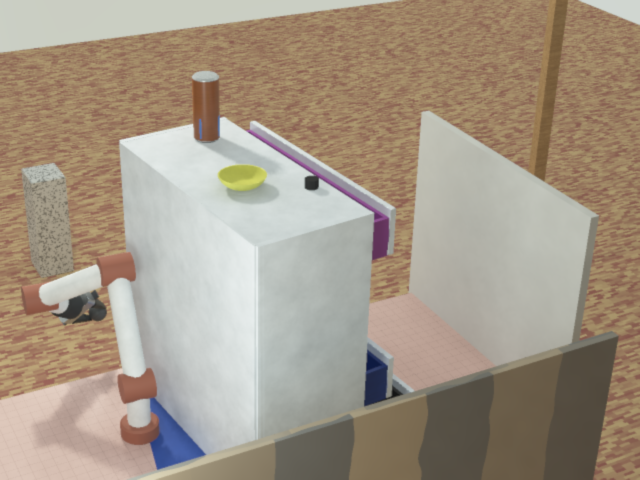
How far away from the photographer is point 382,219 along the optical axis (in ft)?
6.629

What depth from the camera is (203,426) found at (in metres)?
2.225

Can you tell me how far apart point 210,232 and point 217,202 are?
0.057 meters

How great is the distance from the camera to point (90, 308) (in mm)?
2512

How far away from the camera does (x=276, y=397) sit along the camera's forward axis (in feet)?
6.622

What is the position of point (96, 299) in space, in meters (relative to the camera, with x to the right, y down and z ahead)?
(-0.493, 0.131, 2.479)

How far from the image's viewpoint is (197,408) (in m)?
2.228

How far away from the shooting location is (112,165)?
16.938 ft

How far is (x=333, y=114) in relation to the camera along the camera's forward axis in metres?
5.788

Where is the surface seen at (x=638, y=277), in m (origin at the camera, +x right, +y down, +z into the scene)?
(1.237, 0.146, 4.365)

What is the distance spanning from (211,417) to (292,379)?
0.244 m

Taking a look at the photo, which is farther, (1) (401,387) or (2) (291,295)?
(1) (401,387)

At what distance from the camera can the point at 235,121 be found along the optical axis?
5.670m

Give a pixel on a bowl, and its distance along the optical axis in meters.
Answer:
(242,177), 2.076 meters

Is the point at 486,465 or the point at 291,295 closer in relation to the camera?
the point at 291,295

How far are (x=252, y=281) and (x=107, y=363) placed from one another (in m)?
1.993

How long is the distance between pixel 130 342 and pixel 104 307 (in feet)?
0.995
